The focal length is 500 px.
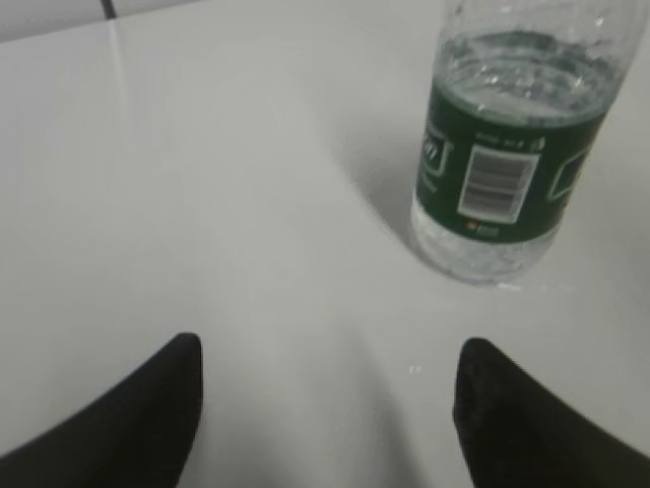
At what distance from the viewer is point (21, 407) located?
0.176 m

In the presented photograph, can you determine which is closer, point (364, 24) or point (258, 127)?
point (258, 127)

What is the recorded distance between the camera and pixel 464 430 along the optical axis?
114 mm

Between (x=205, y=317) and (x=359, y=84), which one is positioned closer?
(x=205, y=317)

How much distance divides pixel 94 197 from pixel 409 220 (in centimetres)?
16.0

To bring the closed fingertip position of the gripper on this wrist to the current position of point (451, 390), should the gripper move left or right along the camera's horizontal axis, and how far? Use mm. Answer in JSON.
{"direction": "right", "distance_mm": 42}

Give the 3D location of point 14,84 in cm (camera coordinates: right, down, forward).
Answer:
(-21.4, -9.8, 34.7)

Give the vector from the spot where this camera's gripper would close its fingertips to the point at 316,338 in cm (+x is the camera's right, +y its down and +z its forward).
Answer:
(-0.6, 1.1, 7.1)

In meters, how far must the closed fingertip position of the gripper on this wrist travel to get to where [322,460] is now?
0.057

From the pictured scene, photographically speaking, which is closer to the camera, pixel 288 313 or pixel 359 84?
pixel 288 313

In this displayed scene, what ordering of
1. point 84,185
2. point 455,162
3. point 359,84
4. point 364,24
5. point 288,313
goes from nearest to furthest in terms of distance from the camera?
point 455,162, point 288,313, point 84,185, point 359,84, point 364,24

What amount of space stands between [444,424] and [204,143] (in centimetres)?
19.9

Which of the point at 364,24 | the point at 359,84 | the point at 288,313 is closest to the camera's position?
the point at 288,313

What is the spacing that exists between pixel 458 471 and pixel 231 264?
0.120 m

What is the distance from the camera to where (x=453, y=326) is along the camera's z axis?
0.192 meters

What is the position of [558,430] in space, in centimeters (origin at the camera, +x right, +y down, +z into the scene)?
(3.7, 3.3, 8.1)

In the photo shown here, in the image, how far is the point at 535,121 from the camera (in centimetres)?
14.2

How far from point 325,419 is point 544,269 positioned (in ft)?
0.366

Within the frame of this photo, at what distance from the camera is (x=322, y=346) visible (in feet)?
0.620

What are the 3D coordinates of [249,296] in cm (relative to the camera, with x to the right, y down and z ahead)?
(-3.1, 2.9, 20.7)

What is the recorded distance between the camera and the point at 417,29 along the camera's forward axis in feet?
1.262

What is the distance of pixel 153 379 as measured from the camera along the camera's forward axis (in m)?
0.093

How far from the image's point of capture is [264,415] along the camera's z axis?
0.560 ft

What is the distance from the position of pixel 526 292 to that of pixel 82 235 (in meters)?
0.200

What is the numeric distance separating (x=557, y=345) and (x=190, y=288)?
146mm

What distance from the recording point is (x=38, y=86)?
344 millimetres

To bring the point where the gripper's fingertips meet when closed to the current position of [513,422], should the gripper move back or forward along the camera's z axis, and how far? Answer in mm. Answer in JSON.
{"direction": "back", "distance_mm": 30}
